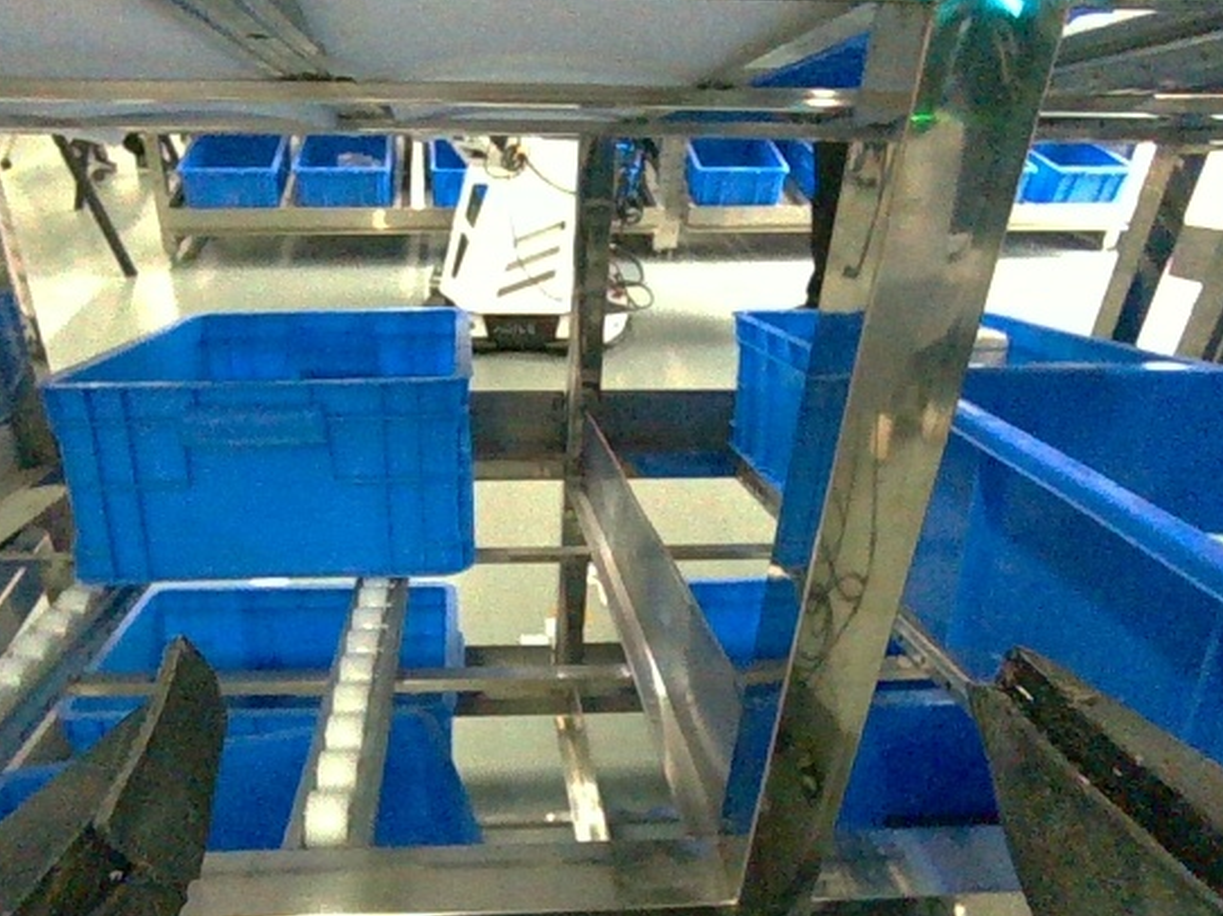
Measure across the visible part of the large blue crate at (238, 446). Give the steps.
Real span: about 30.1 cm
Edge pixels: (63, 452), (467, 440)
Span in pixels = sqrt((467 - 63)^2 + (452 - 440)^2) = 404 px
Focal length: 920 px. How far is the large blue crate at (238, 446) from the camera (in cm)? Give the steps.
Depth = focal length * real span / span in pixels = 920 * 30.1 / 404 = 68.5 cm
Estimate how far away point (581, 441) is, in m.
1.090
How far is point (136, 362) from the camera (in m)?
0.860
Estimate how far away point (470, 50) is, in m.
0.387
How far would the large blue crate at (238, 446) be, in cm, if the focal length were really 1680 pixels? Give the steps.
Depth = focal length * real span / span in pixels = 1680 * 30.1 / 404 = 125.2 cm
